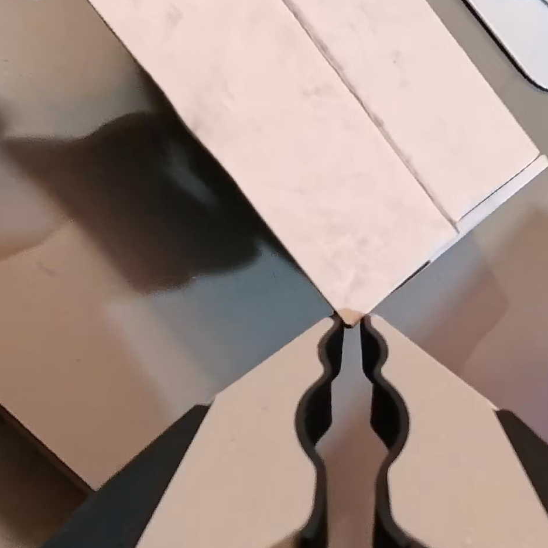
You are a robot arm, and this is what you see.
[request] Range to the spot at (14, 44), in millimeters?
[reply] 211 mm.
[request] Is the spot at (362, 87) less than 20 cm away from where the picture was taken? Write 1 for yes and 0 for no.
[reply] 1
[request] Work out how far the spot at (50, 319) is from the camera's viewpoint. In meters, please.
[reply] 0.167 m.
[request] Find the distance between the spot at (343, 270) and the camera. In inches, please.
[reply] 5.3 in.
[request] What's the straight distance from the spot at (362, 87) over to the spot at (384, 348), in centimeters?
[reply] 9.3 cm.
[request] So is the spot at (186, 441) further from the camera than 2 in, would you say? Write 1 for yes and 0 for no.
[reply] 1
